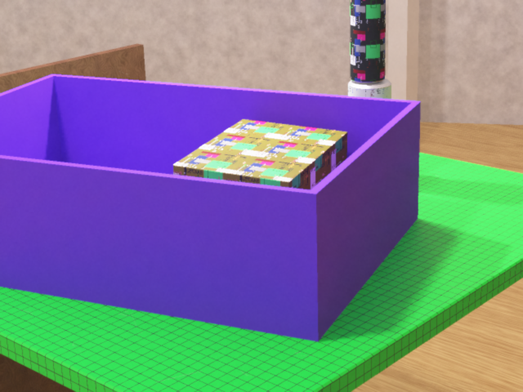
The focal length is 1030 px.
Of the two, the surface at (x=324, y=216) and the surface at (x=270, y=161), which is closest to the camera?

surface at (x=324, y=216)

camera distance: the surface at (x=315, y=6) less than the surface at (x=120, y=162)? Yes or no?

No

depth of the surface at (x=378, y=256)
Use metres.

1.30

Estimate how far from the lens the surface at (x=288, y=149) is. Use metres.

1.36

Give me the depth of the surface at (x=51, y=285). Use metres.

1.25

